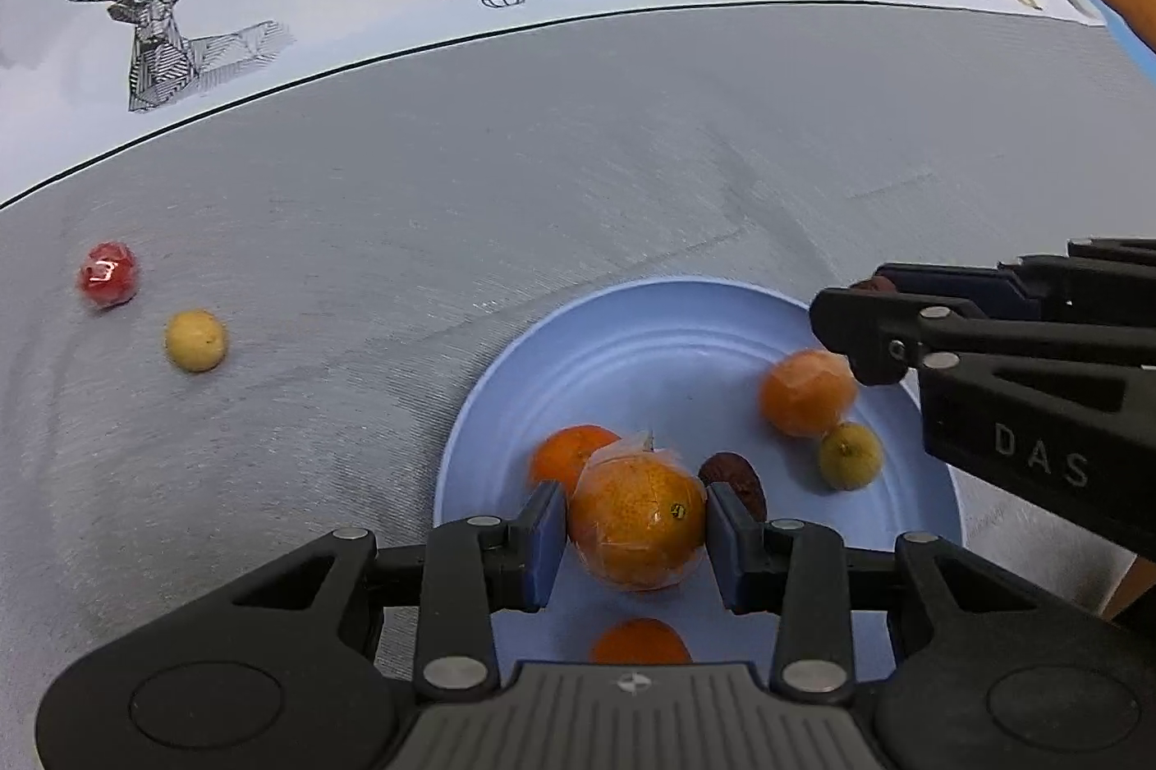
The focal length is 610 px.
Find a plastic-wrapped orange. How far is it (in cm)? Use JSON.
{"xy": [639, 514], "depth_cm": 13.9}
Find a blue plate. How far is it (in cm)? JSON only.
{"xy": [658, 325], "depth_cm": 25.0}
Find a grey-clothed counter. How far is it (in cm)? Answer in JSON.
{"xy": [493, 194], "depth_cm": 28.9}
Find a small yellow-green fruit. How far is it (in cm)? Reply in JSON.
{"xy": [850, 454], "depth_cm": 22.5}
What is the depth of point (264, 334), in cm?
22.9
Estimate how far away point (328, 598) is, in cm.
7.1
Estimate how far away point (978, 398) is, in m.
0.093
